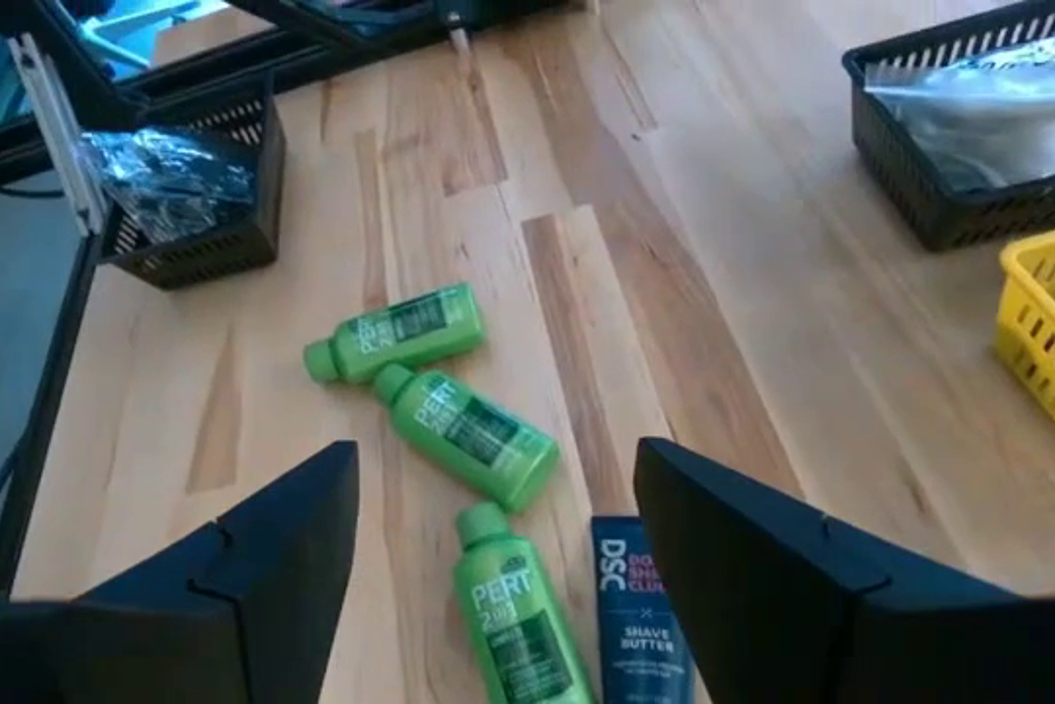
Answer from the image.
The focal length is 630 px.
Operator: Which border of the frame, right or left, lies nearest the black bin at x=958, y=218?
Robot: right
Operator: For someone behind the camera facing the same way, is the black bin at x=958, y=218 on their right-hand side?
Robot: yes
Operator: Suppose the frame gets spun around a half turn. Would the bright green bottle at x=411, y=333 then be to the left or right of the dark blue packet at x=645, y=656?
Robot: right
